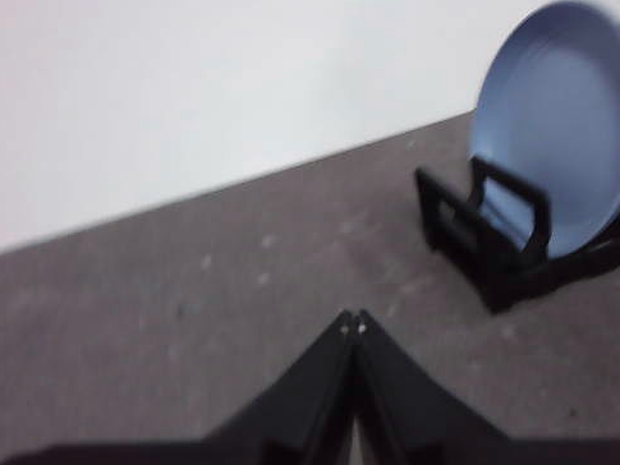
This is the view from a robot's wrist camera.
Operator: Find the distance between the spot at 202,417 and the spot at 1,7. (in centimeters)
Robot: Just about 49.5 cm.
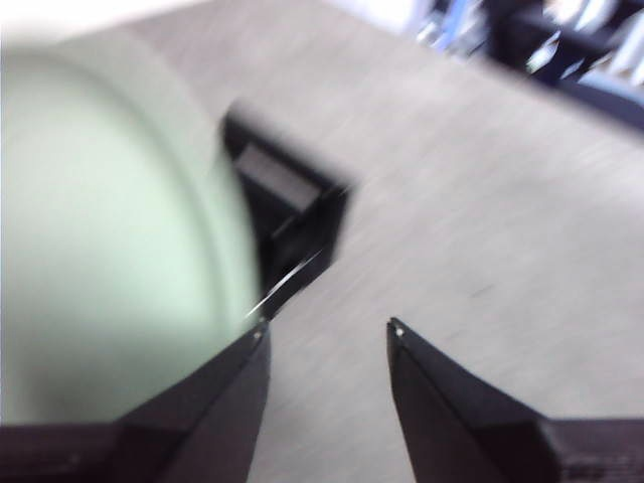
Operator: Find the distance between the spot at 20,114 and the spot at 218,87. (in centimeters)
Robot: Just about 35.4 cm.
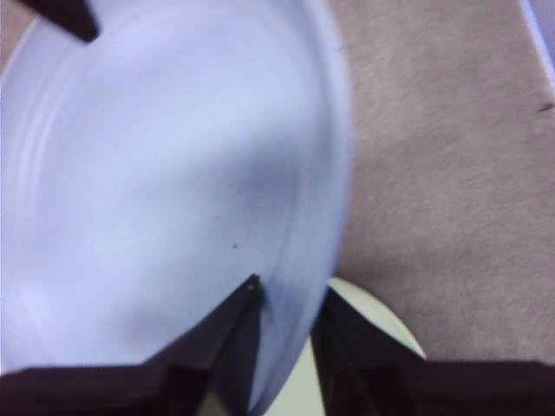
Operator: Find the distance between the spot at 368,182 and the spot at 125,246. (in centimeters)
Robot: Just about 20.7 cm.
